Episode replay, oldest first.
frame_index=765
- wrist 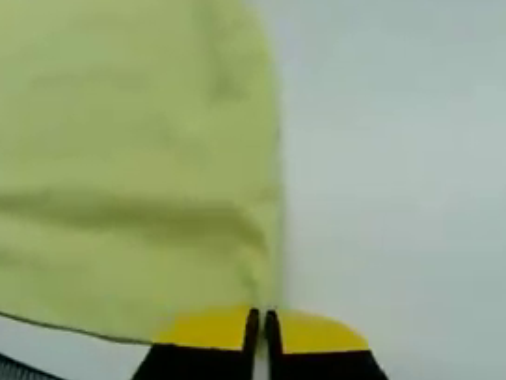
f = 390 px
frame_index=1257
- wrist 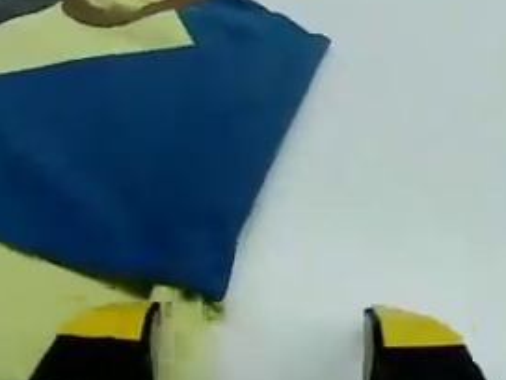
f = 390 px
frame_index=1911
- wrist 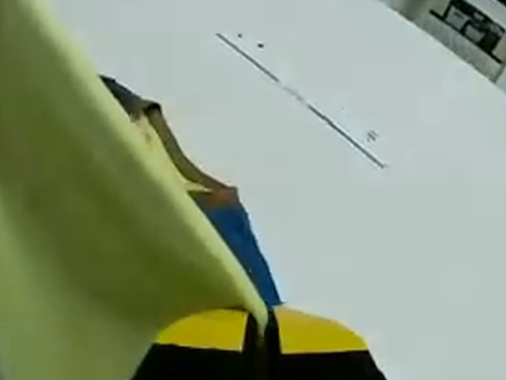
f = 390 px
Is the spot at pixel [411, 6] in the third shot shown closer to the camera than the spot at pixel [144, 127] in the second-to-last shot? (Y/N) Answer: N
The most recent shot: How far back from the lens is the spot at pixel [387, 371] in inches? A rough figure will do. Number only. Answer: 11
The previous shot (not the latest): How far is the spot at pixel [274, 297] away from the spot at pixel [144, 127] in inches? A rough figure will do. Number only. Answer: 4
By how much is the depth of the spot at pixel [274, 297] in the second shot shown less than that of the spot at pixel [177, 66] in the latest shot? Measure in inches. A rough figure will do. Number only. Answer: 11
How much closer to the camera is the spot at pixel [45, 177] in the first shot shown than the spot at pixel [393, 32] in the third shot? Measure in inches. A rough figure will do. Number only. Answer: 24
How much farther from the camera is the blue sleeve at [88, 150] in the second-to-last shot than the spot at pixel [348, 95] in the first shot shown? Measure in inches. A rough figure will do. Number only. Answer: 1
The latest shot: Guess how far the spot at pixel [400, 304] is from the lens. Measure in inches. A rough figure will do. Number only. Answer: 13
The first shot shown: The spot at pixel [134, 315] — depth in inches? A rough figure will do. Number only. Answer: 6
